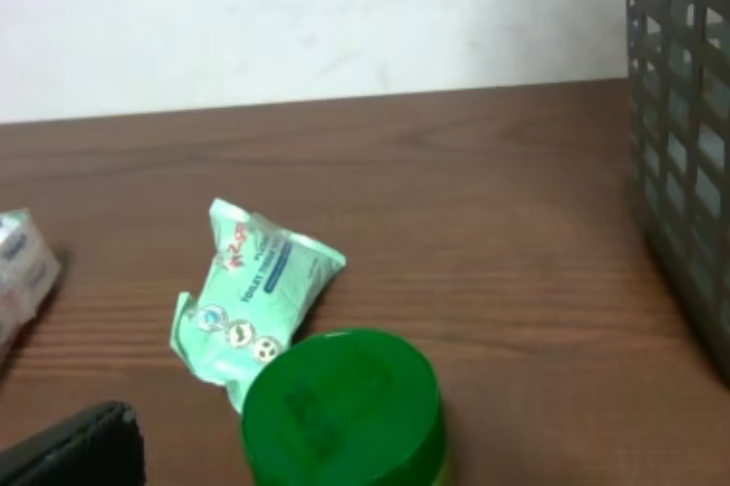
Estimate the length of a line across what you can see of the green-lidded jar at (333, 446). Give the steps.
True size ≈ 6.4 cm
Edge pixels: (244, 446), (446, 446)
Apparent size = 446 - 244 = 202 px
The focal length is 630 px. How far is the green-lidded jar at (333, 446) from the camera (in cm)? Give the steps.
Distance = focal length * true size / apparent size = 630 * 6.4 / 202 = 20.0 cm
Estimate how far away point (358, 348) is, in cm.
22.4
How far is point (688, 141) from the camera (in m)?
0.28
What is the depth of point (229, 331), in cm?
30.0
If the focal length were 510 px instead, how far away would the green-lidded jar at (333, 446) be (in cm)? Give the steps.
Distance = focal length * true size / apparent size = 510 * 6.4 / 202 = 16.2 cm
